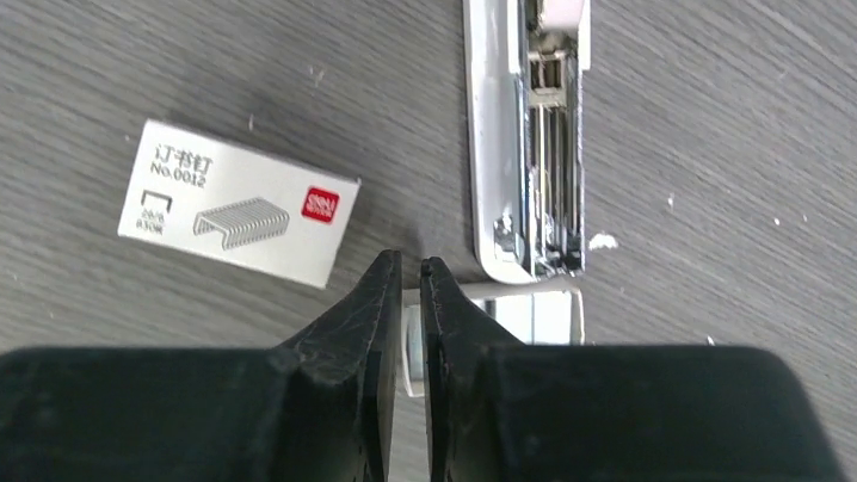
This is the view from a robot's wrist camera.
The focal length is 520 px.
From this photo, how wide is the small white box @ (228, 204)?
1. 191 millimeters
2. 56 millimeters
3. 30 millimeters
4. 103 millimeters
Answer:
3.
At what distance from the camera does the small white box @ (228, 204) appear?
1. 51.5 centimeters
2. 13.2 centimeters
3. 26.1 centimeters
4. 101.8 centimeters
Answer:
2.
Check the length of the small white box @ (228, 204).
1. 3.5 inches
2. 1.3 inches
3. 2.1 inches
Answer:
3.
